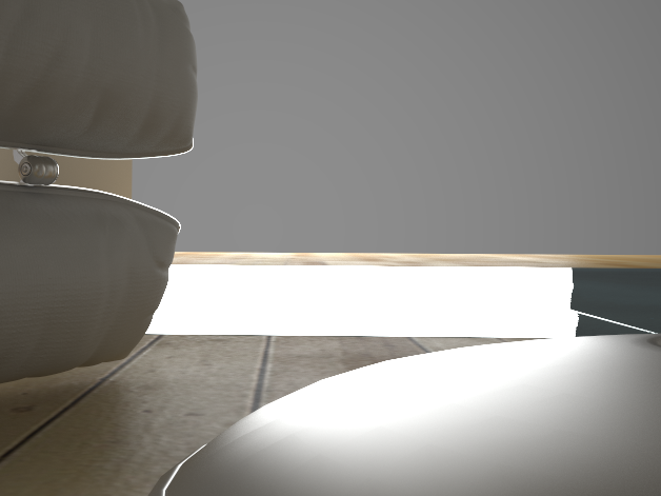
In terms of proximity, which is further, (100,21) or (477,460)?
(100,21)

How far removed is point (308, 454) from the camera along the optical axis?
1.09ft

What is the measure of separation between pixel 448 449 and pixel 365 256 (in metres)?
4.87

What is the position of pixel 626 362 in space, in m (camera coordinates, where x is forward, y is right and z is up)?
(0.38, 0.12, -0.04)

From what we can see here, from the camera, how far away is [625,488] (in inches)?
10.3

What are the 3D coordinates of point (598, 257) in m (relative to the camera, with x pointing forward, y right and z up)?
(5.35, 1.49, -0.05)

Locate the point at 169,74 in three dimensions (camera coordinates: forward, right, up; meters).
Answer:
(0.65, -0.11, 0.12)

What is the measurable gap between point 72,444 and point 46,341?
0.35 feet

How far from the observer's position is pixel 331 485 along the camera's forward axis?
12.0 inches

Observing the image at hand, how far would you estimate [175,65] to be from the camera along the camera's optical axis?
2.16ft

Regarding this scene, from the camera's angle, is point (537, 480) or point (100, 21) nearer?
point (537, 480)

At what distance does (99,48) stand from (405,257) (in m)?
4.46

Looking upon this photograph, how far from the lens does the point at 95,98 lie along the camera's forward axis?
0.58 meters

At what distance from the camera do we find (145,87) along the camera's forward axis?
24.5 inches

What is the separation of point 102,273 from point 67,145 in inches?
3.8

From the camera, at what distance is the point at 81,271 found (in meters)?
0.60

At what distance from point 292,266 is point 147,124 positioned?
2.68 meters

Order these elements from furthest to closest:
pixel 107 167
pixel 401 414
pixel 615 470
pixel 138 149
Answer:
pixel 107 167, pixel 138 149, pixel 401 414, pixel 615 470

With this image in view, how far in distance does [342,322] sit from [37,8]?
2.49ft

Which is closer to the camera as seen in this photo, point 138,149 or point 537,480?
point 537,480

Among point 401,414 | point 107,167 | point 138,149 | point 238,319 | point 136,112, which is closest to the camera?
point 401,414

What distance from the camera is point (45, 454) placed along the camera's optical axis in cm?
47

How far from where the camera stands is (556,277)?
8.70 ft
